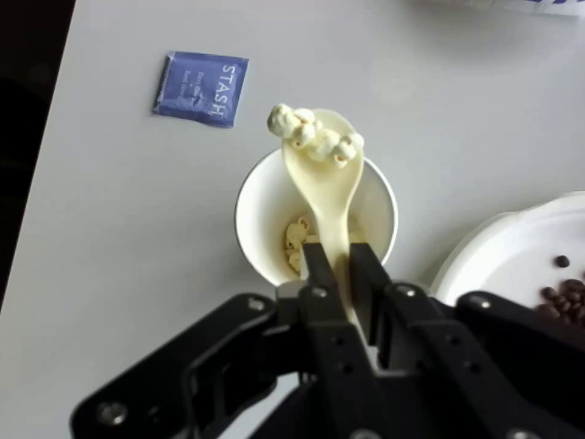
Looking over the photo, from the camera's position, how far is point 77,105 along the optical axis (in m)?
0.408

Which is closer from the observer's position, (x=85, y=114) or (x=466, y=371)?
(x=466, y=371)

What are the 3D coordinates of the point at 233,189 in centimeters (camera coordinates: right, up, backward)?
(-5.0, 2.5, -37.2)

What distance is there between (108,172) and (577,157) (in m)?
0.376

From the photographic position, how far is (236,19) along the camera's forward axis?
0.403 m

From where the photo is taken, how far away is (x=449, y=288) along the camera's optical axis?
314mm

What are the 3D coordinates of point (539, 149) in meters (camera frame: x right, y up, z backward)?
(0.183, 0.052, -0.349)

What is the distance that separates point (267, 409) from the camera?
4.78 inches

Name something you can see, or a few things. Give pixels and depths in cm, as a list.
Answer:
- cream spoon (326, 191): 17.8 cm
- cup (256, 213): 26.1 cm

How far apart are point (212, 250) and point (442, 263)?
0.583 ft

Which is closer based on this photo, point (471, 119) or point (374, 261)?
point (374, 261)

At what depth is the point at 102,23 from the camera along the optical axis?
42.3cm

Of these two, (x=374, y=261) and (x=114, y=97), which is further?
(x=114, y=97)

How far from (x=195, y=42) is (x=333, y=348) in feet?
1.228

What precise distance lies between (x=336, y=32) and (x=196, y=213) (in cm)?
19.6

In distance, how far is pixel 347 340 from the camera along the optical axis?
0.326 feet

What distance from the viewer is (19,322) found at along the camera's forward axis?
373 millimetres

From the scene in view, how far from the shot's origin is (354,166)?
182 mm
